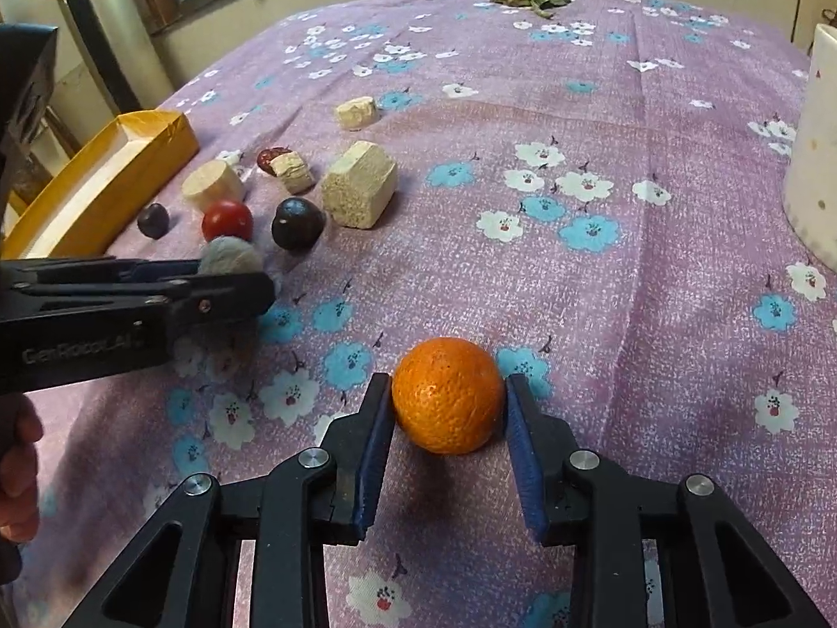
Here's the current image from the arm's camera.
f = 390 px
width check, the orange vs 0.065 meters: is it wider
Yes or no? no
Where along the depth axis is the orange, counting from the camera? 0.10 meters
